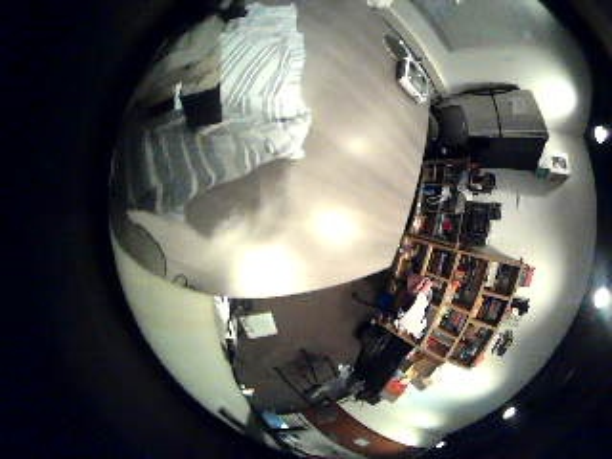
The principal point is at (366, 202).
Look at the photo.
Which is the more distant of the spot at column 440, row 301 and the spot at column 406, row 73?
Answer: the spot at column 440, row 301
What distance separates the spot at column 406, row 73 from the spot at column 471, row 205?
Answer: 1750 millimeters
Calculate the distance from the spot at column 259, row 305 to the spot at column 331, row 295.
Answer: 690 millimeters
